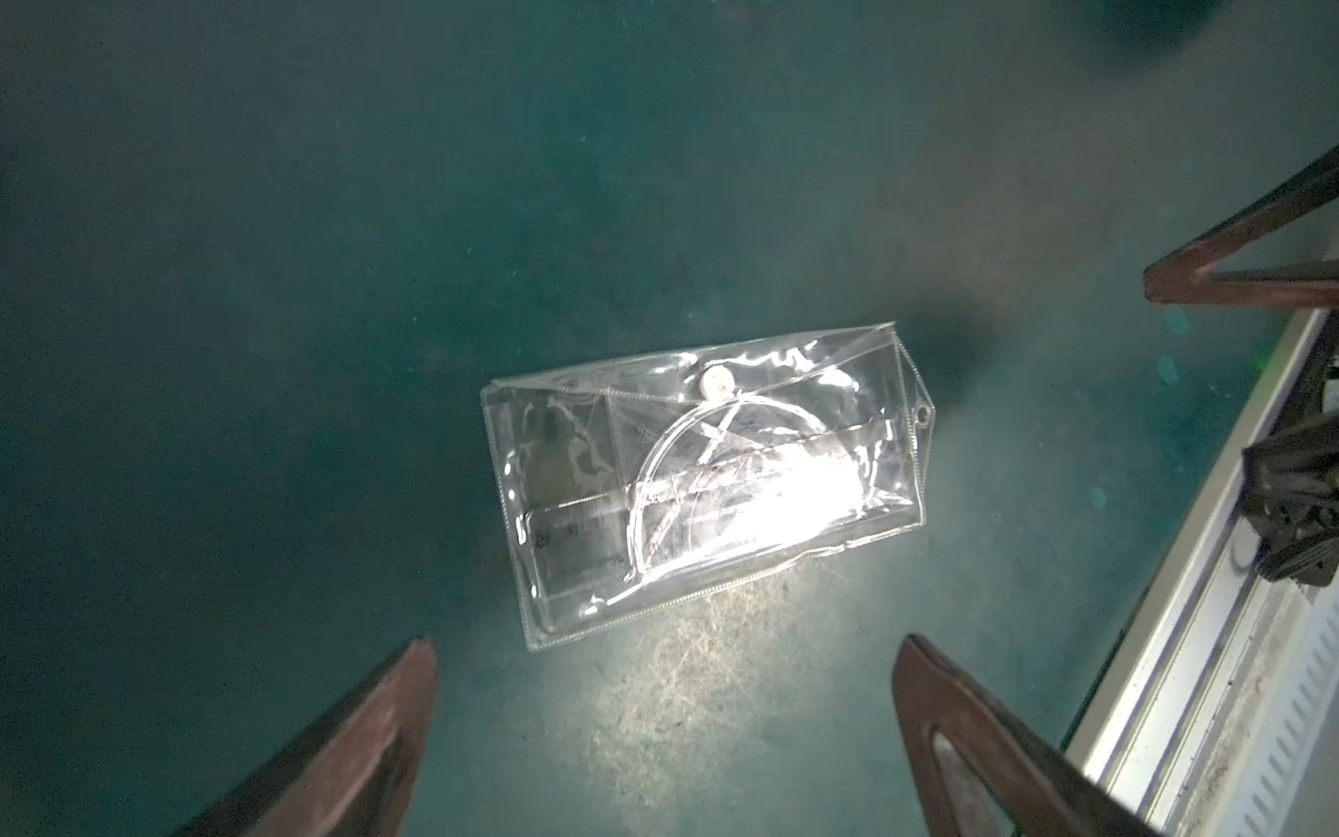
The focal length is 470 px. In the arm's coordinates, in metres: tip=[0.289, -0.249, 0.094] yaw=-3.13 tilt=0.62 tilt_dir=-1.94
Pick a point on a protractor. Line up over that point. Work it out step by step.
Protractor: at (740, 464)
Going straight down, the gripper lands at: (608, 577)
Gap right in the image ~ 0.052 m
Gap up in the image ~ 0.038 m
Image right, in the arm's axes = (cos(yaw), sin(yaw)) = (cos(-3.13), sin(-3.13)) = (-1.000, -0.012)
Image up, in the arm's axes = (-sin(yaw), cos(yaw)) = (0.012, -1.000)
Move = gap right * image right + gap up * image up = 0.052 * (-1.000, -0.012) + 0.038 * (0.012, -1.000) = (-0.052, -0.039) m
Target = tip + move = (0.289, -0.249) + (-0.052, -0.039) = (0.237, -0.288) m
Distance to move = sqrt((-0.052)**2 + (-0.039)**2) = 0.065 m
Already lined up (within 0.02 m)? 0.065 >= 0.02, so no
